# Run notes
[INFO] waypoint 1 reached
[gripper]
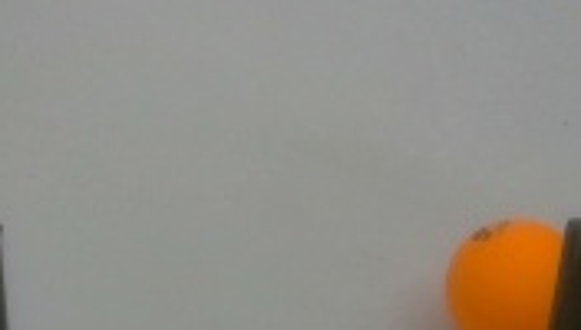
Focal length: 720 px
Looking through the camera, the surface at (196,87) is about 32 cm away.
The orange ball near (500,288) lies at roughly 20 cm from the camera.
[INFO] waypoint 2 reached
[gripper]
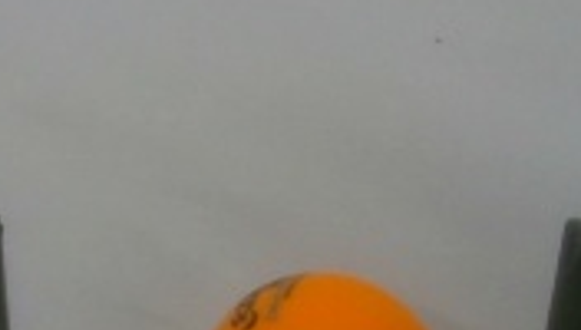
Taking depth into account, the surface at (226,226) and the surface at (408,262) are 4 cm apart.
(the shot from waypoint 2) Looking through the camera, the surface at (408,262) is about 16 cm away.
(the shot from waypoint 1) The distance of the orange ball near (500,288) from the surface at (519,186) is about 9 cm.
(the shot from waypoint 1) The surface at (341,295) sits 24 cm from the camera.
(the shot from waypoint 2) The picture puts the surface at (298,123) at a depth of 19 cm.
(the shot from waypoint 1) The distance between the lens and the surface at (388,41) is 35 cm.
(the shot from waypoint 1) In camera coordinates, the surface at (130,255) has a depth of 25 cm.
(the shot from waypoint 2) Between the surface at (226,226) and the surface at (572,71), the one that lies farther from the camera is the surface at (572,71).
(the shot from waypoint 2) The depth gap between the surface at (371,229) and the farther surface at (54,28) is 4 cm.
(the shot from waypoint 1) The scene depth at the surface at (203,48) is 35 cm.
